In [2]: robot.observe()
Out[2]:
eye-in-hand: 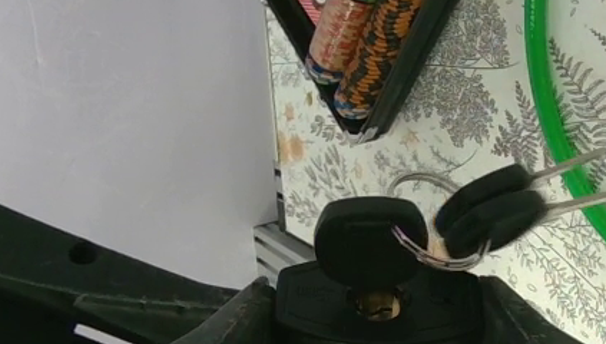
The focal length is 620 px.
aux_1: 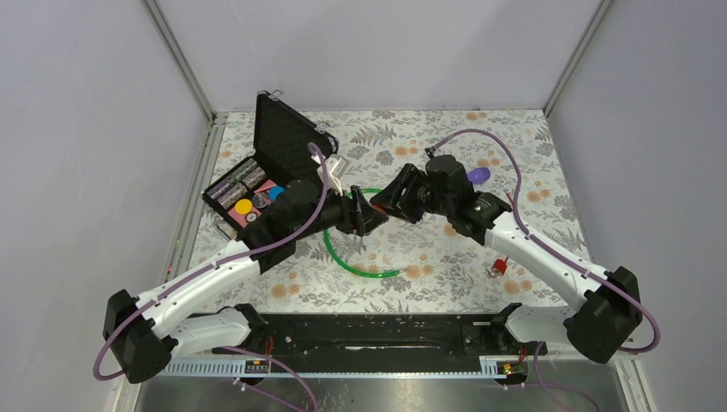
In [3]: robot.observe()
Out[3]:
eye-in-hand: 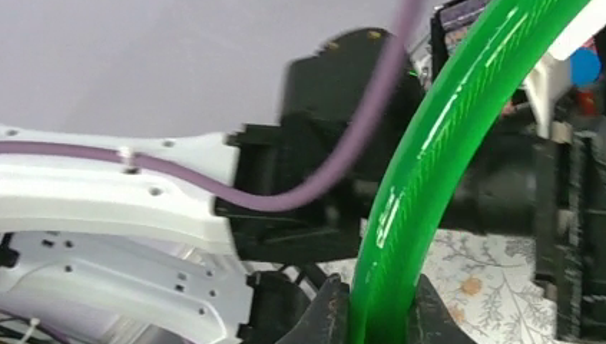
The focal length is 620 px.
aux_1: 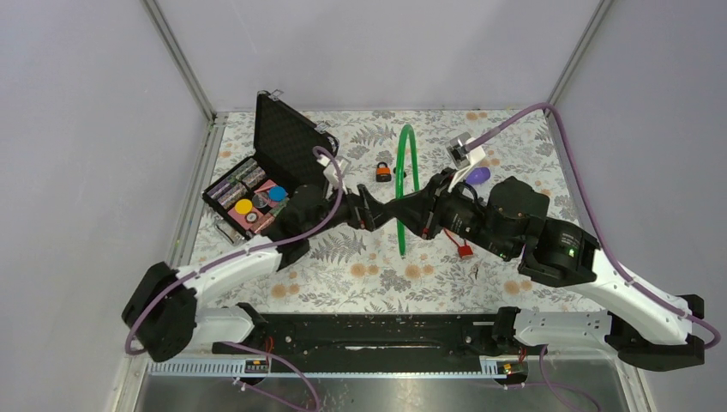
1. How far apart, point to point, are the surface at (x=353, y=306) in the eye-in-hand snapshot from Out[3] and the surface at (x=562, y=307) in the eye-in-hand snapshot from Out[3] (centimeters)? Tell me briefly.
Around 17.7cm, point to point.
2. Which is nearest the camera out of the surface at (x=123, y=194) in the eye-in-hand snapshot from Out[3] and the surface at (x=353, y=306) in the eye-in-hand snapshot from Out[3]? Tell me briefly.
The surface at (x=353, y=306) in the eye-in-hand snapshot from Out[3].
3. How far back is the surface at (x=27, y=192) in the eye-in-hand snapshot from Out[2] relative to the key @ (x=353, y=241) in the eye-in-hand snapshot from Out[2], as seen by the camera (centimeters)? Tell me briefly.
56.4cm.
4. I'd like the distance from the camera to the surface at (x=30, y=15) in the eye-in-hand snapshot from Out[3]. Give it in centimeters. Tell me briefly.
Its depth is about 67.9cm.
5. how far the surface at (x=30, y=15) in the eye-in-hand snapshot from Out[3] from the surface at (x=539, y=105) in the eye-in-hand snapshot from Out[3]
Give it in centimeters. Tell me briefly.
Best guess: 57.1cm.
